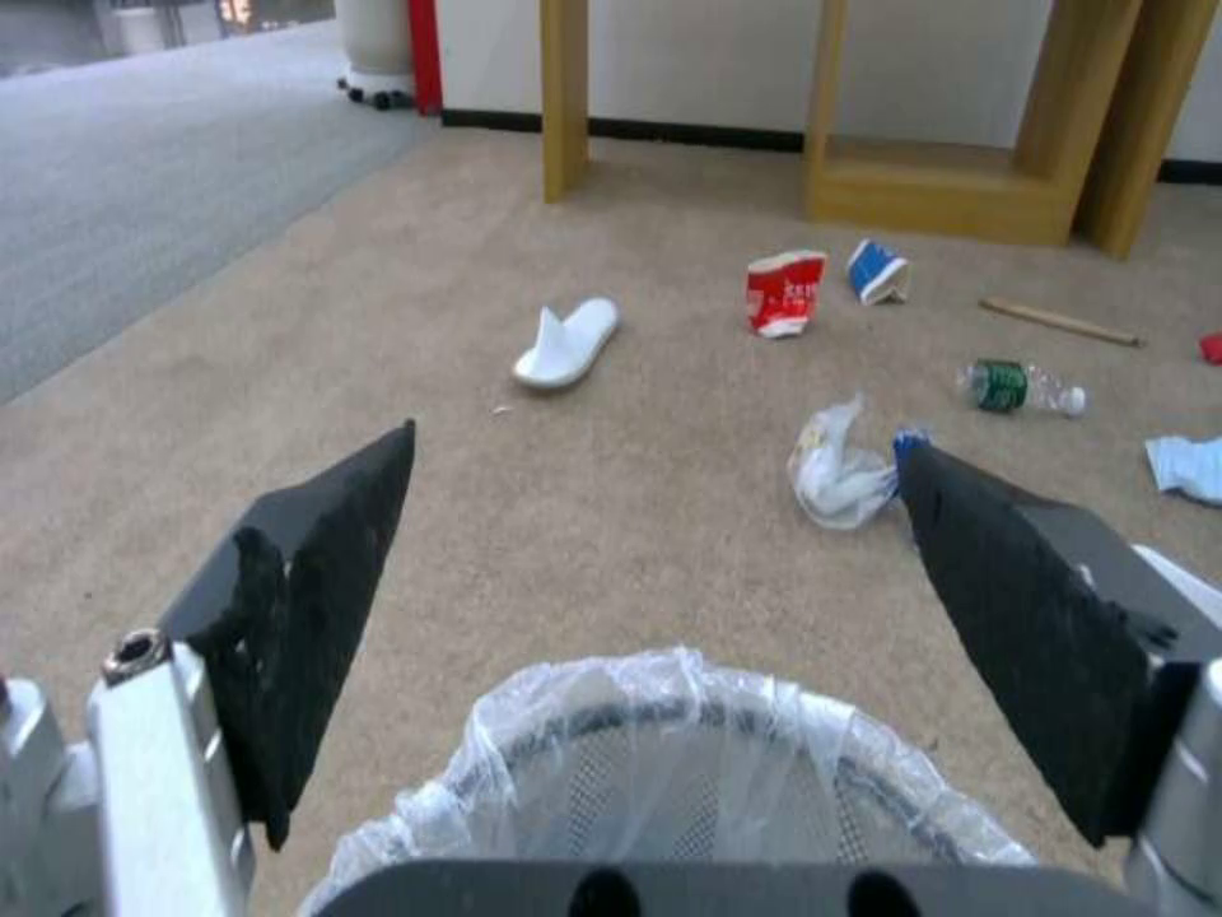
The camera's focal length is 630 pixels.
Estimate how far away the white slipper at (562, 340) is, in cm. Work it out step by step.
Physical size ~ 9.4 cm
Edges: (538, 328), (595, 356)
Size in pixels = sqrt((595 - 538)**2 + (356 - 328)**2) = 64 px
Distance from the camera = focal length * physical size / size in pixels = 630 * 9.4 / 64 = 92.5 cm
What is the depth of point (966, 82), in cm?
186.2
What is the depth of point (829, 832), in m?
0.221
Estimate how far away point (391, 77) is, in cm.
234.1
